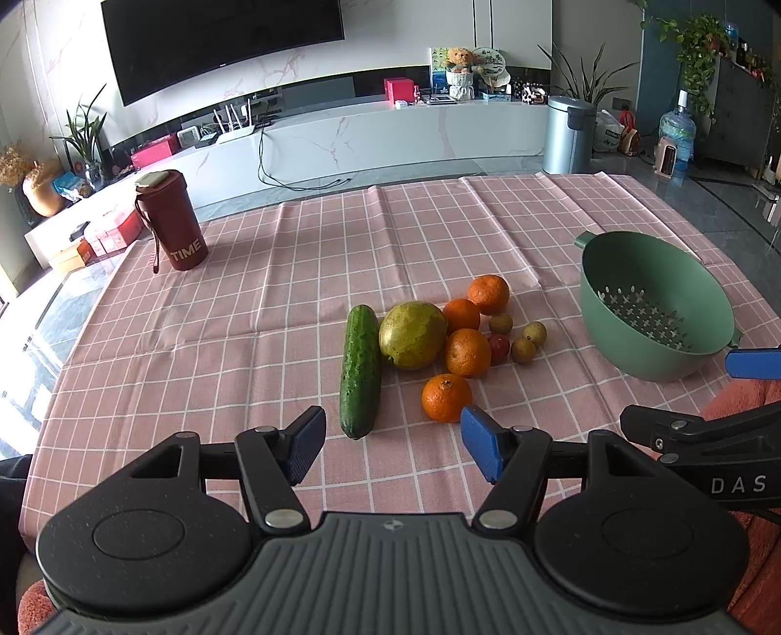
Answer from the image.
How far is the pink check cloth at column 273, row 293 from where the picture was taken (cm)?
45.2 cm
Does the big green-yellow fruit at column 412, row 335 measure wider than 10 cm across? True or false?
False
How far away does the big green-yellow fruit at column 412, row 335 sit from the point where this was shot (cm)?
31.8 cm
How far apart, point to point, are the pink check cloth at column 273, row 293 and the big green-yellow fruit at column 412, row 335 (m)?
0.223 m
